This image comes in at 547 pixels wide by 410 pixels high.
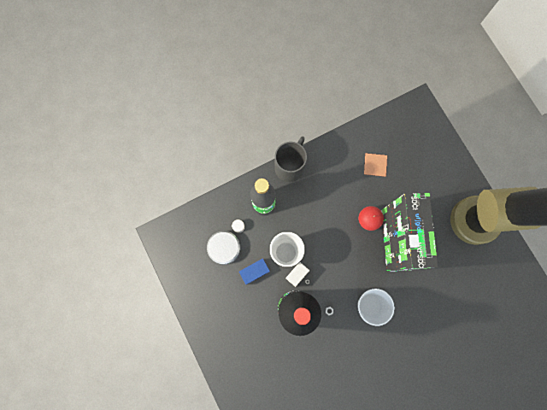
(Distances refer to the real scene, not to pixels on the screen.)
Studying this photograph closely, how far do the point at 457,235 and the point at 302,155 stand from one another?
0.461 metres

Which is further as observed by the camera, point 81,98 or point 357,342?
point 81,98

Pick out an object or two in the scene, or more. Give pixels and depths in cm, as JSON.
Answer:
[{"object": "block", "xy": [254, 272], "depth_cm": 110.2}]

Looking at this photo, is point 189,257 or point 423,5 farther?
point 423,5

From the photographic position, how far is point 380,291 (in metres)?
1.054

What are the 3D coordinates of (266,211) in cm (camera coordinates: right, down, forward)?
(-1.8, 1.6, 109.5)

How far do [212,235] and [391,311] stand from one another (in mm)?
484

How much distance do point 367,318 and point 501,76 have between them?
142.7 centimetres

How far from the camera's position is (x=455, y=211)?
112.9cm

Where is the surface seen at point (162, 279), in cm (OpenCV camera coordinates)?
(-28.9, 19.6, 113.1)

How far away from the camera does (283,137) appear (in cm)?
187.4

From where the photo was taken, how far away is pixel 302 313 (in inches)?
31.95

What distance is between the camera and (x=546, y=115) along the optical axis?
1.889m

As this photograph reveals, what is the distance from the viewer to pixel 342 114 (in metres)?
1.893

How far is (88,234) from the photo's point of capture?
1.800m

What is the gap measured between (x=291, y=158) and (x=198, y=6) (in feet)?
3.915

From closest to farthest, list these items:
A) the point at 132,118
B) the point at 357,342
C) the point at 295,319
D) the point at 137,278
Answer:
the point at 295,319, the point at 357,342, the point at 137,278, the point at 132,118

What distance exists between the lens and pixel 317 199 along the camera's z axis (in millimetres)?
1169
